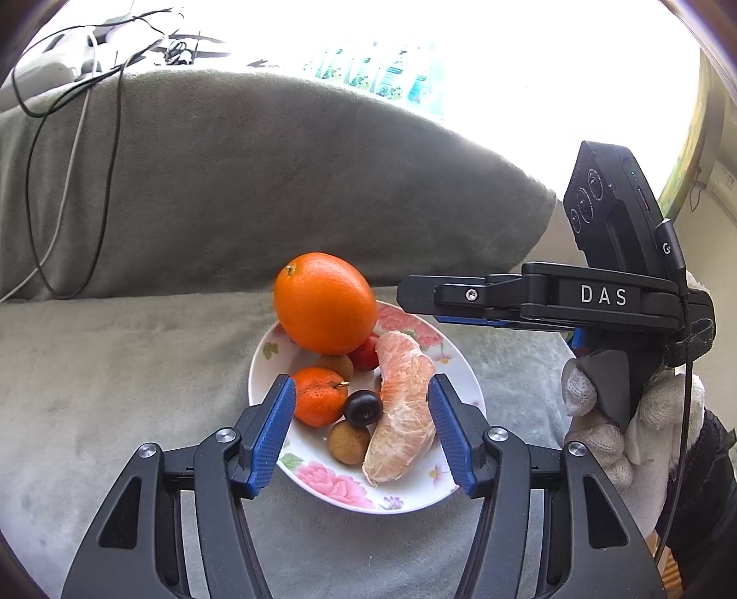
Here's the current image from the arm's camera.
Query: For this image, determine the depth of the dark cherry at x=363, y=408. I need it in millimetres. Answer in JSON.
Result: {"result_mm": 158}
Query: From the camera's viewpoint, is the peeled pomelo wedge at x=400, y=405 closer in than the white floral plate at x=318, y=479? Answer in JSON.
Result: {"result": false}
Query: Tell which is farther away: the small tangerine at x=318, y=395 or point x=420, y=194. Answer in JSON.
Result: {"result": "point x=420, y=194"}
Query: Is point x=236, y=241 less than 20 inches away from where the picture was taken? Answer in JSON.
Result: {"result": true}
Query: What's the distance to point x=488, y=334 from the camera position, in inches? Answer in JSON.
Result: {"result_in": 12.9}
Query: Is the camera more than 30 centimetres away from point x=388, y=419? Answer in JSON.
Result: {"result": false}
